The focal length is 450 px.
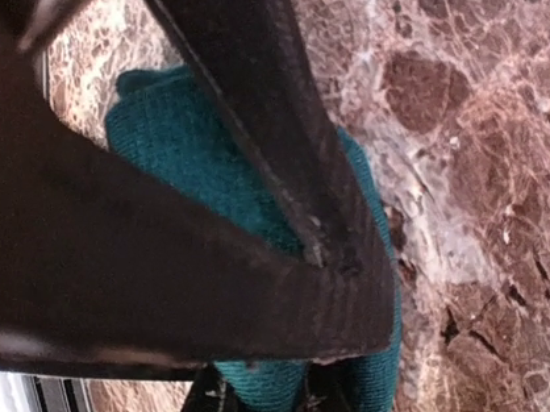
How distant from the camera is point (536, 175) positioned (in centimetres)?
7.3

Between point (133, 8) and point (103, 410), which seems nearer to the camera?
point (133, 8)

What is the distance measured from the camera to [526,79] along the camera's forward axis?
72mm

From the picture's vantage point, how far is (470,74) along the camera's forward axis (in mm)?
77

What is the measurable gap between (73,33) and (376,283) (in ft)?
0.439

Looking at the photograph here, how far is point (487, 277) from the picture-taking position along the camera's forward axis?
0.259 feet

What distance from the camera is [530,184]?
73 mm

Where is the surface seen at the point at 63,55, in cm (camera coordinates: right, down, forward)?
(-7.5, -5.4, 14.3)

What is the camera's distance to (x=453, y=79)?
0.079 meters

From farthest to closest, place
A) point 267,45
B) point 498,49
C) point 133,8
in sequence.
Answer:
1. point 133,8
2. point 498,49
3. point 267,45

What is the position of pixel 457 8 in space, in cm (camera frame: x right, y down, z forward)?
(3.6, -3.8, 7.7)

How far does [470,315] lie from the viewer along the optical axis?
0.081m

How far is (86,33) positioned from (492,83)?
125 mm

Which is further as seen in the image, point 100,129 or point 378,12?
point 100,129

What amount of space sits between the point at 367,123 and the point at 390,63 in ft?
0.042

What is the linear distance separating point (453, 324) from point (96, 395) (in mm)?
131

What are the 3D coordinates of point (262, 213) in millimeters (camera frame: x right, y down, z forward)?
(-2, 1, 56)

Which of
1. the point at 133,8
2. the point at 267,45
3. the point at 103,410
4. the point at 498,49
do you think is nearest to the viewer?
the point at 267,45

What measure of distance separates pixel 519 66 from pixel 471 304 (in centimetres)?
4.6

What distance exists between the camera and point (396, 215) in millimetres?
88

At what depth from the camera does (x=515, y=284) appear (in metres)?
0.076

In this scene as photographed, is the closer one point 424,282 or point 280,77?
point 280,77
